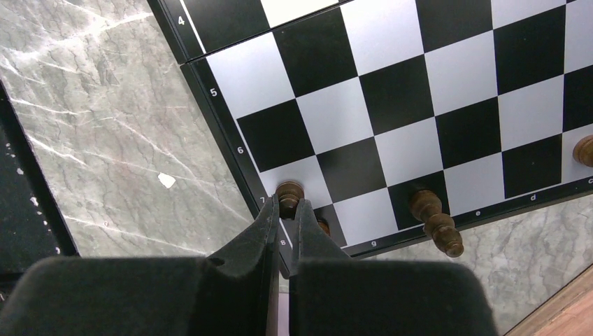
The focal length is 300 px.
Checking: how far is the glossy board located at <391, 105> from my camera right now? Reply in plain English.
150 mm.

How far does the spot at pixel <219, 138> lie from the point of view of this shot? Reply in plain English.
Approximately 156 mm.

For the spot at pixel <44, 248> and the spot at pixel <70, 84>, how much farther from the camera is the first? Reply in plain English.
by 42 mm

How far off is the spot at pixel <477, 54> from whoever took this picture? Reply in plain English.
Maybe 140 mm.

